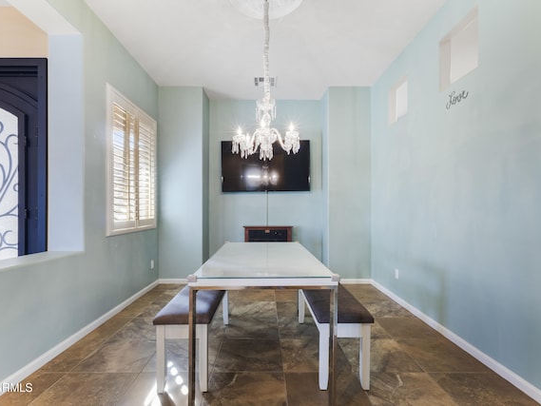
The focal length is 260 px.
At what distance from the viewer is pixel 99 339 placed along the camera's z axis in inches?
89.0

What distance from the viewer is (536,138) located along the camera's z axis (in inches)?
61.2

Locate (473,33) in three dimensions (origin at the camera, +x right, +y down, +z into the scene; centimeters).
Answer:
(196, -164, 252)

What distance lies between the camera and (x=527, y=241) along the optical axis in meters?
1.60

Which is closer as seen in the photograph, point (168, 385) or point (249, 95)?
point (168, 385)

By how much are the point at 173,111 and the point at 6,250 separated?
263 centimetres

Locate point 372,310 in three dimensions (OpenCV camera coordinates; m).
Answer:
(1.17, 1.23, 2.98)

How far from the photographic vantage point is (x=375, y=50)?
309 centimetres

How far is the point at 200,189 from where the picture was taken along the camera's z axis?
13.0 ft

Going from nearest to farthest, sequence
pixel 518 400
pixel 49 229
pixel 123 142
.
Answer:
1. pixel 518 400
2. pixel 49 229
3. pixel 123 142

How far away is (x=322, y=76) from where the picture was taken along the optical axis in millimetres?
3697

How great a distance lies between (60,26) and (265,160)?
2.89 meters

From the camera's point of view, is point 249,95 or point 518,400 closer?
point 518,400

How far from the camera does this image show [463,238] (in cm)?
215

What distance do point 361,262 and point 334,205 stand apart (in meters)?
0.99

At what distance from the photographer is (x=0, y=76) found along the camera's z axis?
2.46 meters

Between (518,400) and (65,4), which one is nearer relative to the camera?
(518,400)

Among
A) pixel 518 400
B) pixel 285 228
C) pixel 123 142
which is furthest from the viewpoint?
pixel 285 228

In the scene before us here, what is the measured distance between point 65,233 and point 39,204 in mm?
356

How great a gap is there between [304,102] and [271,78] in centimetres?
105

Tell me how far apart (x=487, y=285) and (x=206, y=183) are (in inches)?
147

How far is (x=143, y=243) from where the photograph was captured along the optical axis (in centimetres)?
348

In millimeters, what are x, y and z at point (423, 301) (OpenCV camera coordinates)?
(1582, 1021, 2687)
